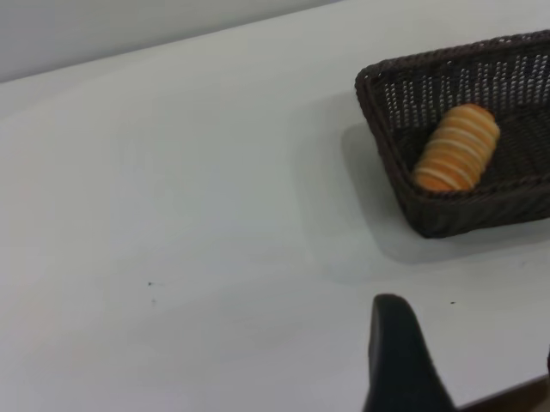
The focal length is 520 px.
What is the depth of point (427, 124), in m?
0.61
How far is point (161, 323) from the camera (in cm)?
50.3
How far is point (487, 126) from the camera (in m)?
0.55
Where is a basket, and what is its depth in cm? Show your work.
Pixel: (501, 73)
Edge pixels: (450, 48), (484, 227)
Apparent size = sqrt((484 - 450)^2 + (227 - 48)^2) = 182 px
Physical size ≈ 19.5 cm
Depth = focal length * physical size / apparent size = 520 * 19.5 / 182 = 55.7 cm
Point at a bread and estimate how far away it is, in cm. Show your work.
Pixel: (461, 146)
Edge pixels: (430, 136), (485, 164)
Apparent size = sqrt((485 - 430)^2 + (164 - 136)^2) = 62 px
Physical size ≈ 6.2 cm
Depth = focal length * physical size / apparent size = 520 * 6.2 / 62 = 52.0 cm
